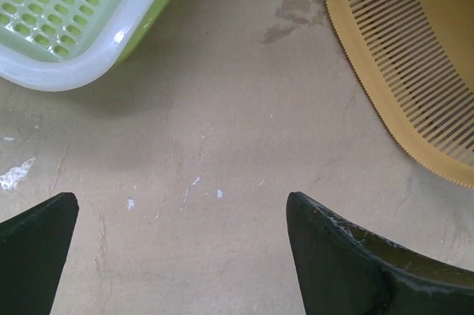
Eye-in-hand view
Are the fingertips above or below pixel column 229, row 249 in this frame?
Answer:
The fingertips appear above pixel column 229, row 249 in the frame.
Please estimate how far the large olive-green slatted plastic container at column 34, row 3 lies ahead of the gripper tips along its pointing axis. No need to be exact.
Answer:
18 cm more.
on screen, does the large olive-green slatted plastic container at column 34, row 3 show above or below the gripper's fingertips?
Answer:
The large olive-green slatted plastic container at column 34, row 3 appears above the gripper's fingertips in the picture.
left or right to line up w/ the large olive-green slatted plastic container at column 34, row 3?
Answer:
Hmm, left.
